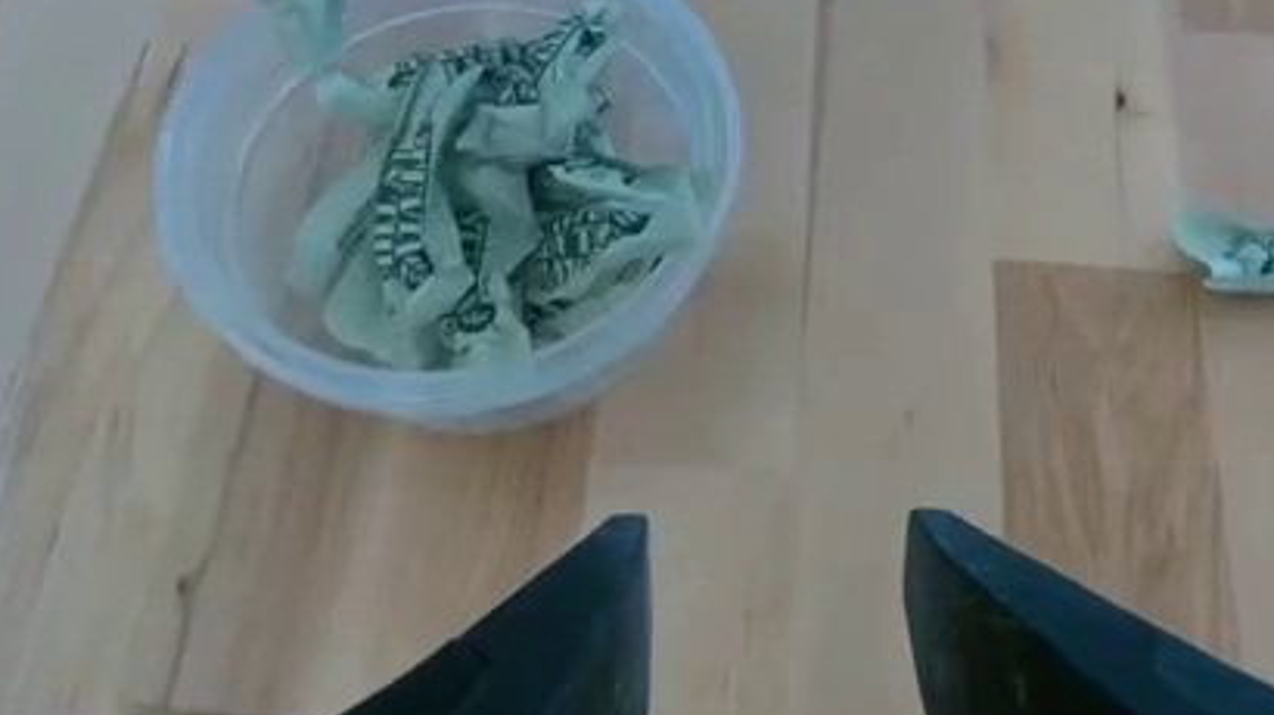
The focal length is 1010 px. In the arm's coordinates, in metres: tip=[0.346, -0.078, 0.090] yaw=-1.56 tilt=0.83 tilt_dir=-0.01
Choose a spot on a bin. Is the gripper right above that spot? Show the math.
Bin: pixel (442, 169)
Where the gripper would land: (737, 712)
Offset right in the image ~ -0.057 m
Offset up in the image ~ 0.088 m
Image right, in the arm's axes = (cos(yaw), sin(yaw)) = (cos(-1.56), sin(-1.56)) = (0.011, -1.000)
Image up, in the arm's axes = (-sin(yaw), cos(yaw)) = (1.000, 0.011)
Move = offset right * image right + offset up * image up = -0.057 * (0.011, -1.000) + 0.088 * (1.000, 0.011) = (0.087, 0.058) m
Target = tip + move = (0.346, -0.078) + (0.087, 0.058) = (0.433, -0.020) m
Distance to move = sqrt(0.087**2 + 0.058**2) = 0.105 m
Lined up (within 0.02 m)? 0.105 >= 0.02, so no
